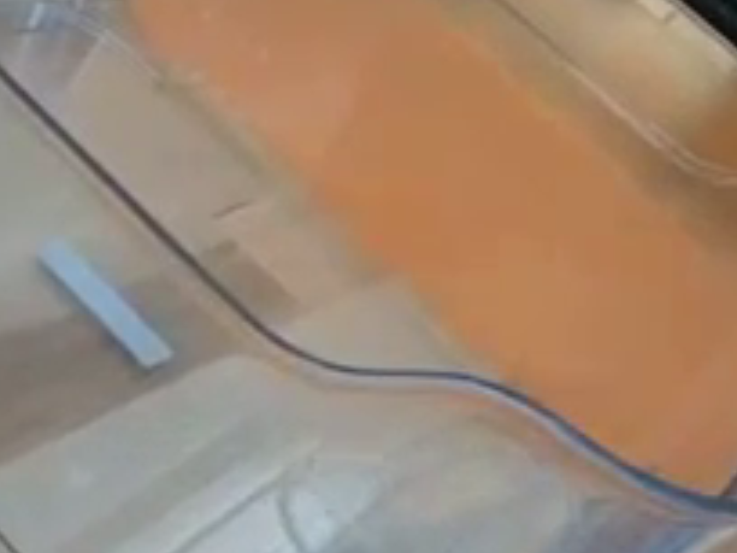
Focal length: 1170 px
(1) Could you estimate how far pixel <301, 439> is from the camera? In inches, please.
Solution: 11.0 inches
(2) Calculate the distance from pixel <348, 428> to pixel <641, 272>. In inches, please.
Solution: 3.6 inches
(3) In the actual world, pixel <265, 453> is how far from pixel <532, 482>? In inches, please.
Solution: 3.1 inches
